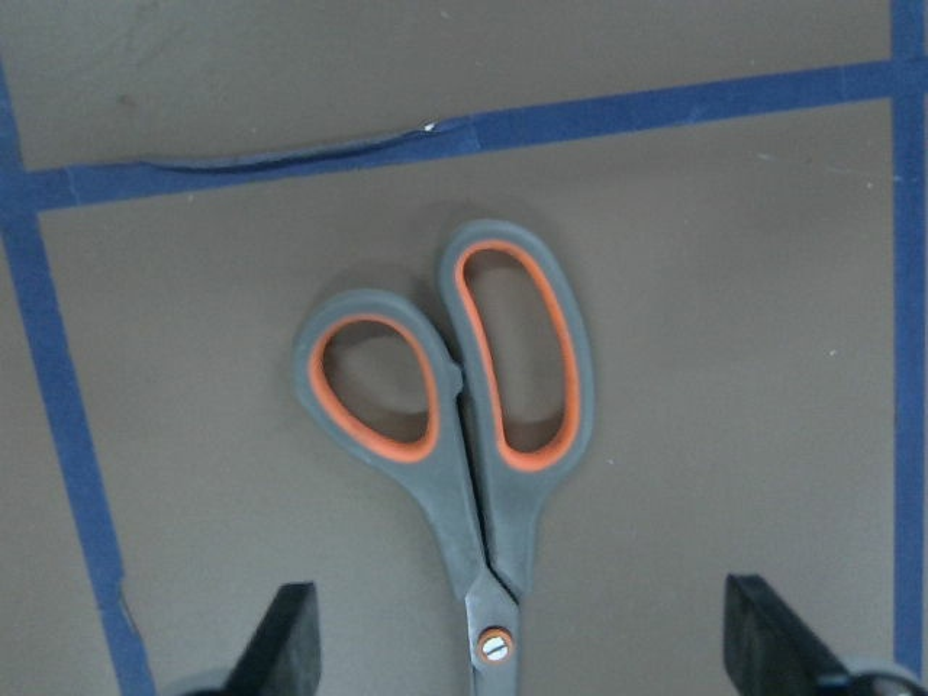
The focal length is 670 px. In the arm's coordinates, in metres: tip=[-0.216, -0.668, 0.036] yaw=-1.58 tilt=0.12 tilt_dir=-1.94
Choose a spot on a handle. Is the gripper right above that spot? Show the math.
Handle: at (519, 479)
Going straight down, the gripper lands at: (497, 537)
Error right in the image ≈ 0.007 m
Error up in the image ≈ 0.018 m
Image right, in the arm's axes = (cos(yaw), sin(yaw)) = (cos(-1.58), sin(-1.58)) = (-0.009, -1.000)
Image up, in the arm's axes = (-sin(yaw), cos(yaw)) = (1.000, -0.009)
Move = error right × image right + error up × image up = 0.007 × (-0.009, -1.000) + 0.018 × (1.000, -0.009) = (0.018, -0.007) m
Goal = tip + move = (-0.216, -0.668) + (0.018, -0.007) = (-0.198, -0.675) m
Distance to move = √(0.018² + (-0.007)²) = 0.019 m
Lined up (within 0.02 m)? 0.019 < 0.02, so yes
